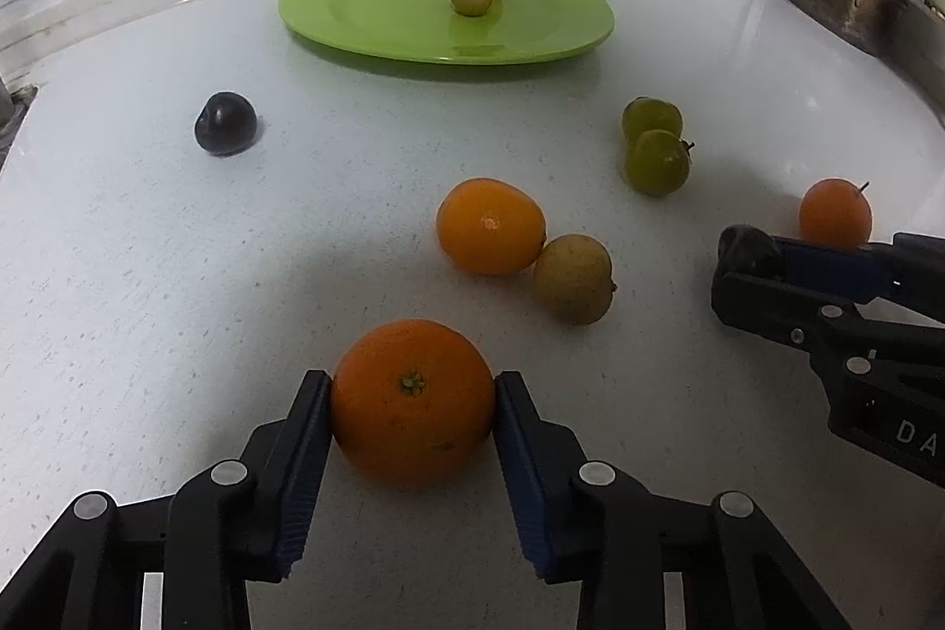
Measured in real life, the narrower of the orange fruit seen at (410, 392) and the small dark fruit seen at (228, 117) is the small dark fruit.
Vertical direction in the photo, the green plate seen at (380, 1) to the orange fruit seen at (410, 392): down.
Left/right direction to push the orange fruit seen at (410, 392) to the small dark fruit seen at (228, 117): left.
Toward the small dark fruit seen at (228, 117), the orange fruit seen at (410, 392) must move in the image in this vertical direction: up.
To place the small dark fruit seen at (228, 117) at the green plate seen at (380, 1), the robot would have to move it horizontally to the right in the image.
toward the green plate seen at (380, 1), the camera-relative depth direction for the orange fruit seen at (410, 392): farther
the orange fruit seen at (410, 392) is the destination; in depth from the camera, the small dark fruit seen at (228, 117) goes closer
